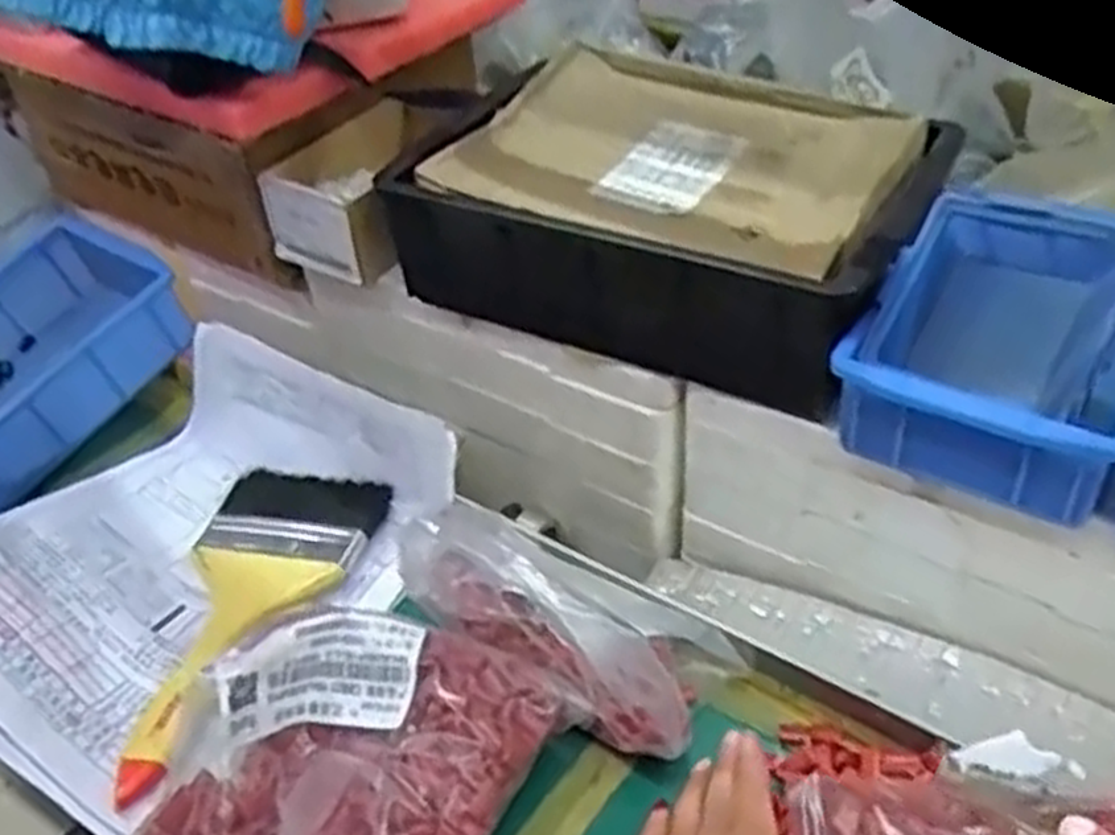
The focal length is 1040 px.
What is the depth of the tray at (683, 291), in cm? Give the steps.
Endpoints: (403, 151), (876, 295)
Real size: about 29.2 cm
Apparent size = sqrt((876 - 403)^2 + (295 - 151)^2) = 494 px
Depth = focal length * real size / apparent size = 1040 * 29.2 / 494 = 61.5 cm
